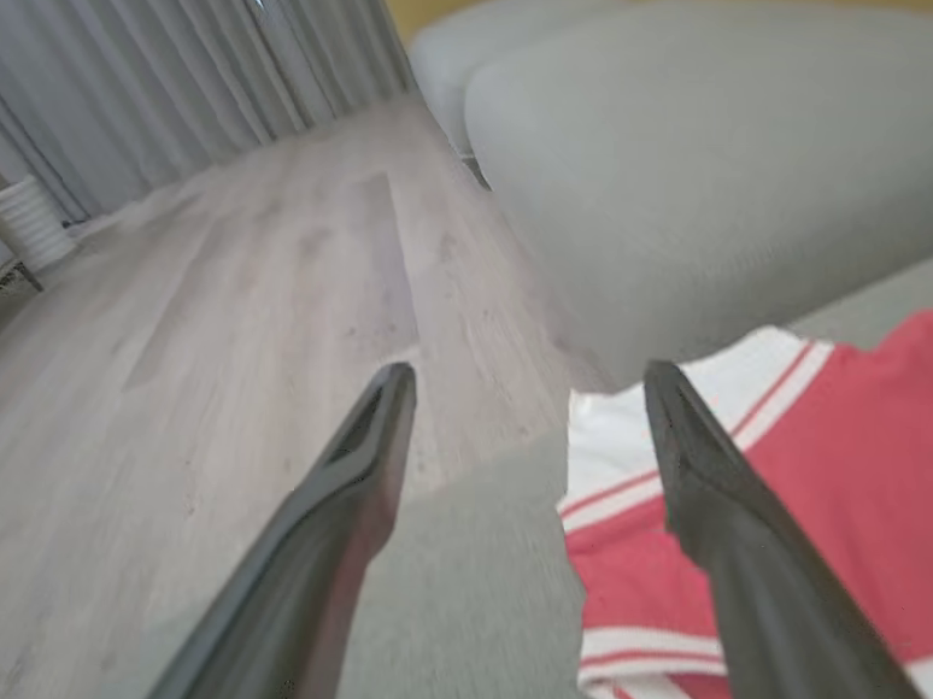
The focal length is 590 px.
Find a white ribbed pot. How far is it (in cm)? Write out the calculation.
Location: (24, 206)
Endpoints: (12, 185), (54, 261)
Size in pixels = sqrt((54 - 12)^2 + (261 - 185)^2) = 87 px
True size: about 33.9 cm
Depth = focal length * true size / size in pixels = 590 * 33.9 / 87 = 229.9 cm
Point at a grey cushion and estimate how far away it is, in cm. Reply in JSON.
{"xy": [743, 148], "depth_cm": 54.5}
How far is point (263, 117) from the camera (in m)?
3.148
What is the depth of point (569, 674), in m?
0.210
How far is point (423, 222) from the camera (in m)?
1.611
